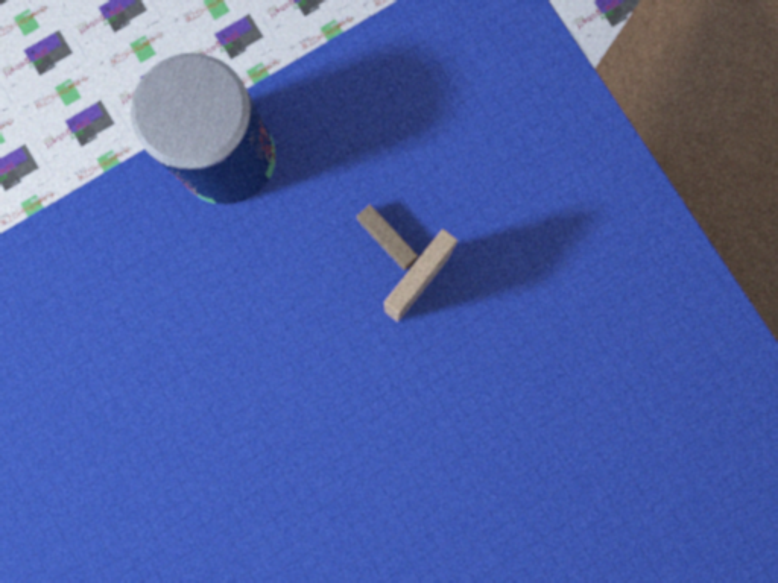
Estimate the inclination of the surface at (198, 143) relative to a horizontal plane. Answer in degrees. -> 0
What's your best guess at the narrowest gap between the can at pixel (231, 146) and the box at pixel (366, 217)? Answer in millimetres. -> 73
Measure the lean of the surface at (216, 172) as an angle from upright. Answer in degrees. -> 0
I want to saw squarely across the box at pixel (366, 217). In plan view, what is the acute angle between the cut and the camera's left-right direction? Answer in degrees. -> 40
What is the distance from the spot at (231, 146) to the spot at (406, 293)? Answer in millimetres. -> 141
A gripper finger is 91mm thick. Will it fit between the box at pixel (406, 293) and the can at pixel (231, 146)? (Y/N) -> Y
